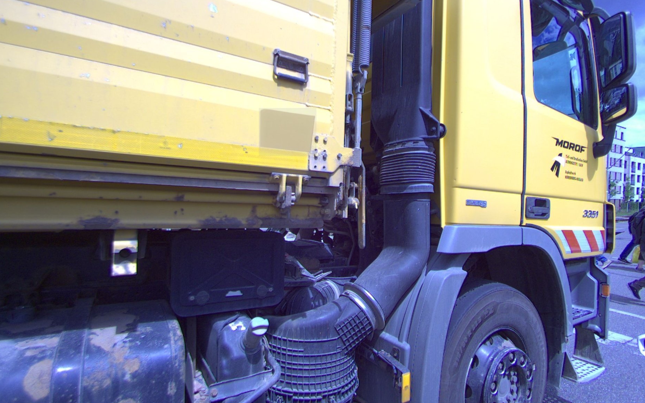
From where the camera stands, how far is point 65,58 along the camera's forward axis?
1.10 meters

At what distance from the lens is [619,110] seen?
2117mm

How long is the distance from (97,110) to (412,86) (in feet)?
4.35

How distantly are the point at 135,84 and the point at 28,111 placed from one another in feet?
1.06

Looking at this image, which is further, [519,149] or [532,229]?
[532,229]

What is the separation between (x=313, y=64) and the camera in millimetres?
1202

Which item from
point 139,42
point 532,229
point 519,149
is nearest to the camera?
point 139,42

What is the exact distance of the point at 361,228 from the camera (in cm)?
215

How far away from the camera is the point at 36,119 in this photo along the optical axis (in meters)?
1.03

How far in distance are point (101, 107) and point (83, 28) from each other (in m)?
0.24

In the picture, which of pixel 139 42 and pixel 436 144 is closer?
pixel 139 42

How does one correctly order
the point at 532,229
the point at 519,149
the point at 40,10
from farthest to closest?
the point at 532,229 > the point at 519,149 > the point at 40,10

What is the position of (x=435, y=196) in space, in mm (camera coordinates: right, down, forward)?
(567, -24, 1709)

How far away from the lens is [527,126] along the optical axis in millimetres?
1874

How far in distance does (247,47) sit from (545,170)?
188 centimetres

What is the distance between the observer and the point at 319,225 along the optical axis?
2.81m

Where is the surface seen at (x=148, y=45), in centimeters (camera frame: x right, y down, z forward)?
(-64, -55, 125)

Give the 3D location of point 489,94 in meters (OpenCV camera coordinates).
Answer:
(0.76, -0.47, 1.55)

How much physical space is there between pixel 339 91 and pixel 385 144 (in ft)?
1.81

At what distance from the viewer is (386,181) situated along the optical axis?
1.64 m

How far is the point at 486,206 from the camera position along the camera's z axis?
1.59 meters

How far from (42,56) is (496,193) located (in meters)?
1.81

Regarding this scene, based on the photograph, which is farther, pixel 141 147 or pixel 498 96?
pixel 498 96
